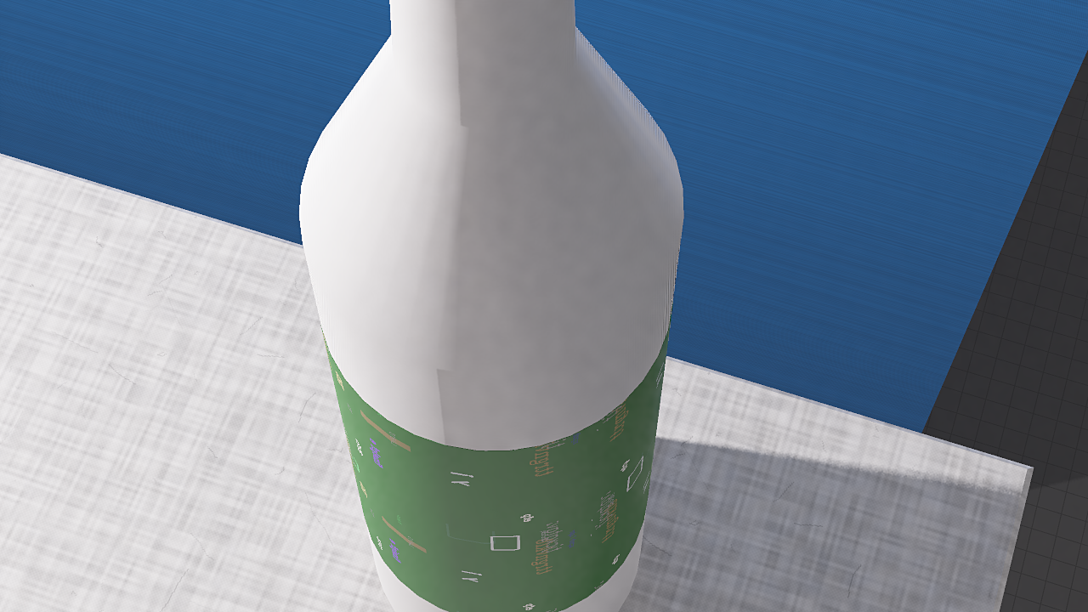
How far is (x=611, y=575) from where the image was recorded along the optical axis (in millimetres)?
492

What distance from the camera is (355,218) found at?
35.0 cm

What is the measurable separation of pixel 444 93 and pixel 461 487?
11.8 cm

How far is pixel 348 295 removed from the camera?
360 millimetres

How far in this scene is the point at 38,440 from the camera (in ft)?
1.82

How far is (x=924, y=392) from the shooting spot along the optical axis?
1272 mm

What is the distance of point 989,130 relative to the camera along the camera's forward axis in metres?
1.00

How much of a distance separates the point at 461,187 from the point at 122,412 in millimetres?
257

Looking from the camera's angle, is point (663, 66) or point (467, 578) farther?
point (663, 66)

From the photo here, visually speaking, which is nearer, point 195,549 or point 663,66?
point 195,549

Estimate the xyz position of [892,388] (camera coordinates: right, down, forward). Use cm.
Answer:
(23.5, 5.5, 128.2)

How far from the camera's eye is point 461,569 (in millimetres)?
456

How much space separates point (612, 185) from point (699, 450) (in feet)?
0.72

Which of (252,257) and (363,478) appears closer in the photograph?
(363,478)

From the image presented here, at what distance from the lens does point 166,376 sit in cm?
56.4

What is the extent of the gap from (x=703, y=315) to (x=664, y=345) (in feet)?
2.90

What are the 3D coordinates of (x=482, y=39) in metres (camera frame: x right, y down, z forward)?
(-0.010, -0.042, 0.302)

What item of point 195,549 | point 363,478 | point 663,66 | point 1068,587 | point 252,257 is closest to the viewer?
point 363,478

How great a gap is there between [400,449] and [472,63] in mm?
120

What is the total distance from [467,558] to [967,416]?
1129mm

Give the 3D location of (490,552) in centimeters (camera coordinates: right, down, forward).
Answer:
(-1.2, 5.7, 44.2)

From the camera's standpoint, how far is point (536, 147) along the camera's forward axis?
0.33 metres

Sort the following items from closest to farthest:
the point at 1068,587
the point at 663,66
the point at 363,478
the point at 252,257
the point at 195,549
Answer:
1. the point at 363,478
2. the point at 195,549
3. the point at 252,257
4. the point at 663,66
5. the point at 1068,587
